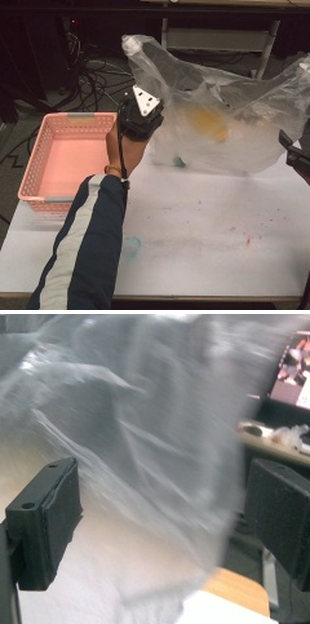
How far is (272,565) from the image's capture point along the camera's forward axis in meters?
1.615

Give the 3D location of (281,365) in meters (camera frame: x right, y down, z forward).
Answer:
(0.601, -0.498, 1.371)

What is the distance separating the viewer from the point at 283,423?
1.448 m

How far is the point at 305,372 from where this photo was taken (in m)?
1.326

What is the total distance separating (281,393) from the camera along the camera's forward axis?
1.395m

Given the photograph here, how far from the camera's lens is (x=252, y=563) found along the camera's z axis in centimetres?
164.0

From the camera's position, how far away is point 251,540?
1.847 meters

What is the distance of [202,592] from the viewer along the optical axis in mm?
402

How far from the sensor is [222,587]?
1.462 ft

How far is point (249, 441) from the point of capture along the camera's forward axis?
44.13 inches
